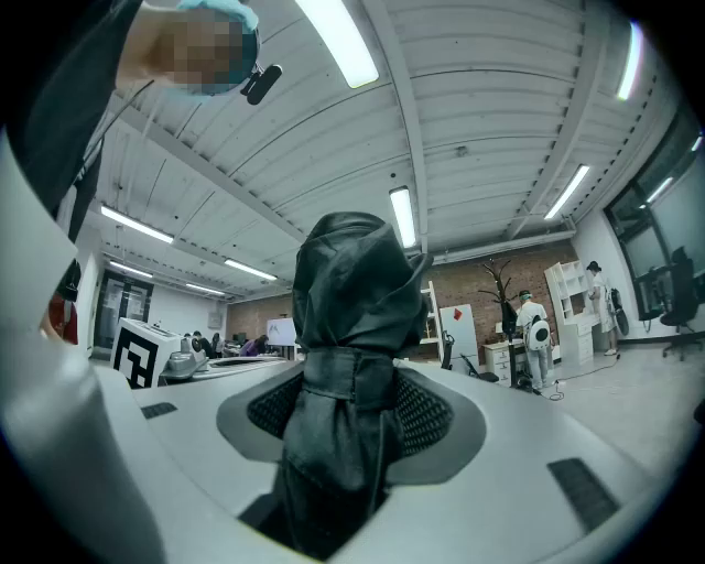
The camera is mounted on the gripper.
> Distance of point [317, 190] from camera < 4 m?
Yes
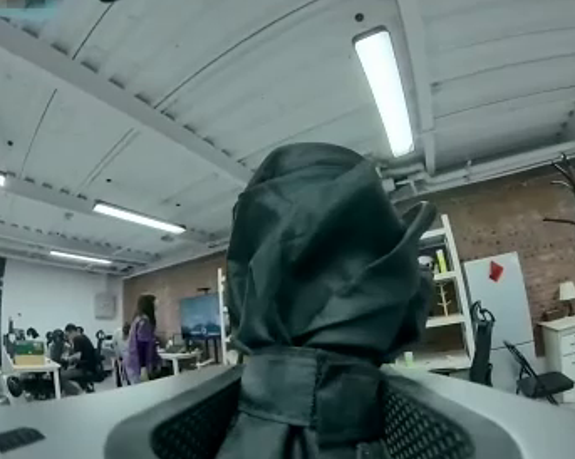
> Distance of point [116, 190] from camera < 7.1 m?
Yes
